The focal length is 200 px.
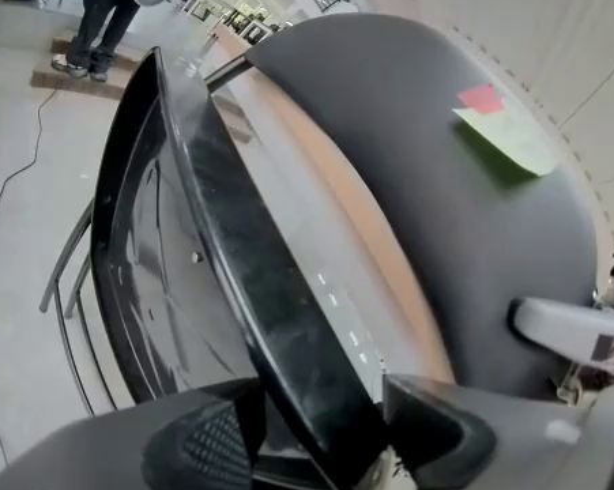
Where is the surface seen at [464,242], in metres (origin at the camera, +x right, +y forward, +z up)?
(0.116, 0.128, 0.005)

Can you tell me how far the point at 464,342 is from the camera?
0.395 ft

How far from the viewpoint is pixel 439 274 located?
138 millimetres

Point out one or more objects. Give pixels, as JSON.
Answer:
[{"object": "legs", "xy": [68, 311]}, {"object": "black seat", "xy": [260, 321]}]

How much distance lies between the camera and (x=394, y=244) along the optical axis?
0.153 meters

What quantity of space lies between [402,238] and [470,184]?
0.068 m

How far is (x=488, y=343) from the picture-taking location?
0.359ft

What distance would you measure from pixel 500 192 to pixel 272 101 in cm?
24.1

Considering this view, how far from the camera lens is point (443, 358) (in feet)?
0.415

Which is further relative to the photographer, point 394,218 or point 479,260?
point 394,218

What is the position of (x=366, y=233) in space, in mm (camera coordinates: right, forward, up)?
(48, 163, 10)

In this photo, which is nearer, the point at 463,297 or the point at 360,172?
the point at 463,297

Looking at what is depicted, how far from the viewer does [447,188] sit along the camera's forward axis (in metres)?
0.136

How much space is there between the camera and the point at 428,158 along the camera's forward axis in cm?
14.4

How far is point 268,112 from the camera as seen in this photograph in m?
0.220

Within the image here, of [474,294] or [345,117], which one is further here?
[345,117]

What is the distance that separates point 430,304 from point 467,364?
0.058 metres

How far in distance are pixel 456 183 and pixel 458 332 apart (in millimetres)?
115
